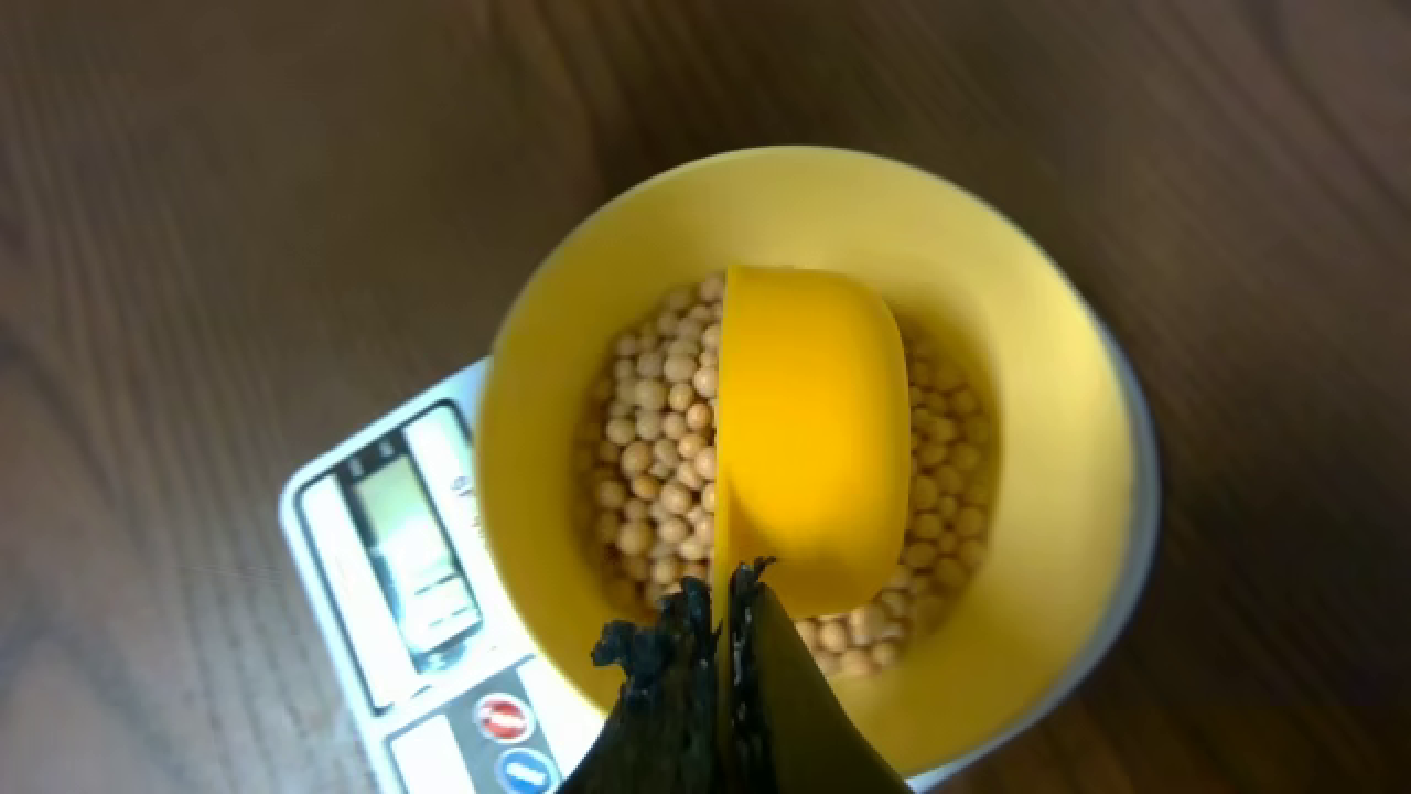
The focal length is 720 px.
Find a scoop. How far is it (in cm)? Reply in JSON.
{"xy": [812, 442], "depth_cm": 10.6}
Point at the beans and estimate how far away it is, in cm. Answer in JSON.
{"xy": [647, 459], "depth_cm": 16.4}
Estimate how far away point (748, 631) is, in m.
0.08
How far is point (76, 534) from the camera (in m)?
0.22
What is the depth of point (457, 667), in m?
0.19
